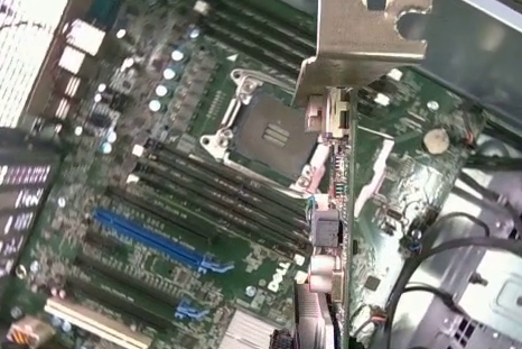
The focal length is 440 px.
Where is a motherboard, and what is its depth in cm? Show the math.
Location: (167, 254)
Edges: (60, 128), (402, 262)
Span in pixels = sqrt((402 - 60)^2 + (262 - 128)^2) = 367 px
Physical span: about 28.7 cm
Distance = focal length * physical span / span in pixels = 440 * 28.7 / 367 = 34.4 cm
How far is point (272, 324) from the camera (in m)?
0.357
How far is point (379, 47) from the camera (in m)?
0.097
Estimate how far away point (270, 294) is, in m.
0.357
